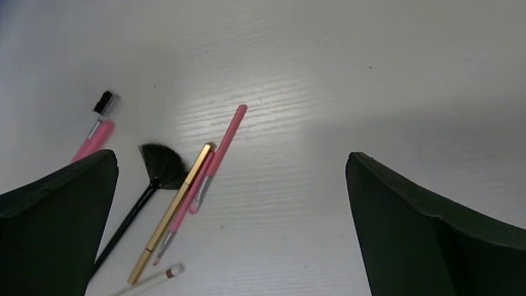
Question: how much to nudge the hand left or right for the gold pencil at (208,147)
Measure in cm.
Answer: 2.7 cm left

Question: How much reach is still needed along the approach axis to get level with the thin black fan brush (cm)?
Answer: Roughly 10.6 cm

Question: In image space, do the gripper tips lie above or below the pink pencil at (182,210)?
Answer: Above

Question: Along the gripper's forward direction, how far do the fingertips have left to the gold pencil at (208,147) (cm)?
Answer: Roughly 11.3 cm

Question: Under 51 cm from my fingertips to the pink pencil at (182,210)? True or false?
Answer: True

